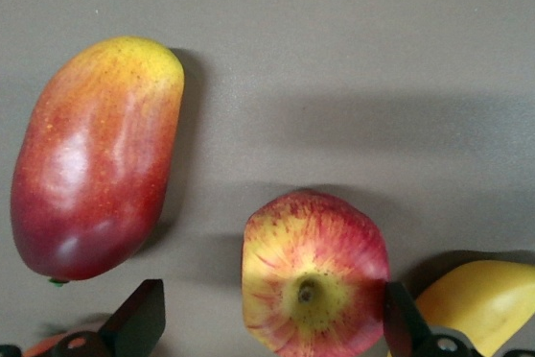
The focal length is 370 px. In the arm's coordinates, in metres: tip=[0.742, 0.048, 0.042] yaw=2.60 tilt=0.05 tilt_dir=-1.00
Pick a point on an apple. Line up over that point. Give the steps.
Apple: pixel (313, 276)
Going straight down, the gripper lands at: (273, 301)
Offset right in the picture: about 0.018 m
Offset up in the picture: about 0.018 m
Picture right, in the arm's axes = (cos(yaw), sin(yaw)) = (cos(2.60), sin(2.60)) = (-0.857, 0.516)
Picture up, in the arm's axes = (-sin(yaw), cos(yaw)) = (-0.516, -0.857)
Move = offset right * picture right + offset up * picture up = 0.018 * (-0.857, 0.516) + 0.018 * (-0.516, -0.857) = (-0.025, -0.006) m
New position = tip + move = (0.742, 0.048) + (-0.025, -0.006) = (0.717, 0.042) m
Length of the move = sqrt((-0.025)^2 + (-0.006)^2) = 0.026 m
Lined up before the move (within 0.02 m)? 0.026 >= 0.02, so no
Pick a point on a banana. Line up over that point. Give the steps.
Banana: pixel (495, 295)
Going straight down, the gripper lands at: (273, 301)
Offset right in the picture: about 0.104 m
Offset up in the picture: about -0.005 m
Picture right, in the arm's axes = (cos(yaw), sin(yaw)) = (cos(2.60), sin(2.60)) = (-0.857, 0.516)
Picture up, in the arm's axes = (-sin(yaw), cos(yaw)) = (-0.516, -0.857)
Move = offset right * picture right + offset up * picture up = 0.104 * (-0.857, 0.516) + (-0.005) * (-0.516, -0.857) = (-0.087, 0.058) m
New position = tip + move = (0.742, 0.048) + (-0.087, 0.058) = (0.655, 0.106) m
Length of the move = sqrt((-0.087)^2 + 0.058^2) = 0.105 m
Lined up before the move (within 0.02 m)? 0.105 >= 0.02, so no
